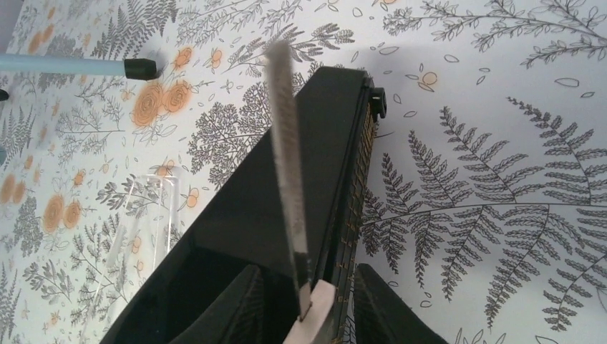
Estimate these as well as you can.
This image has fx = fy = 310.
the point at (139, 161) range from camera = 27.7 cm
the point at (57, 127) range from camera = 37.6 cm
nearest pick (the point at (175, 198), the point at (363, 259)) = the point at (363, 259)
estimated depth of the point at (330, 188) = 11.7 cm
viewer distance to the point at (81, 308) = 27.1 cm
